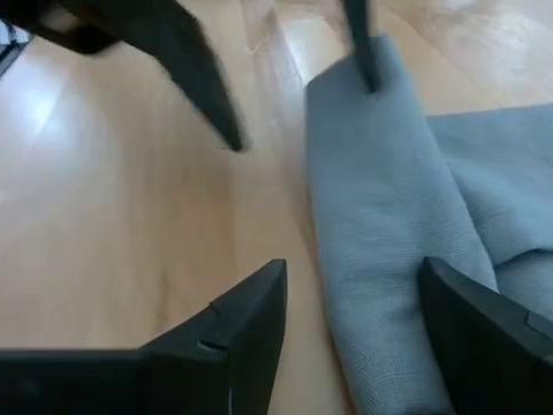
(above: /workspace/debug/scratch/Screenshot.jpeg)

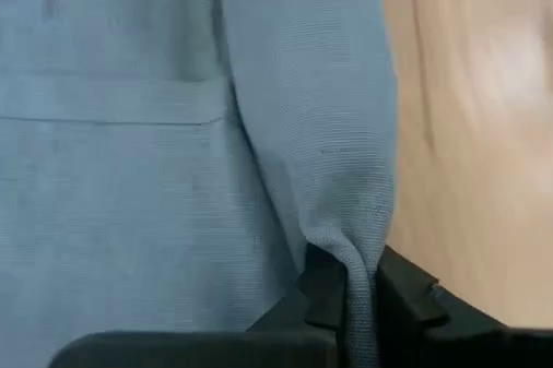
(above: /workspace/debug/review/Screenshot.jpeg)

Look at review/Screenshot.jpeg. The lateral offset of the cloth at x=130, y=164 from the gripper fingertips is 2.7 in to the left.
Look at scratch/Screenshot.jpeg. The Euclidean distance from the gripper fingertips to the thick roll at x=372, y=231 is 0.5 in.
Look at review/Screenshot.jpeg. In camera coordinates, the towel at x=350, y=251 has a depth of 3.7 in.
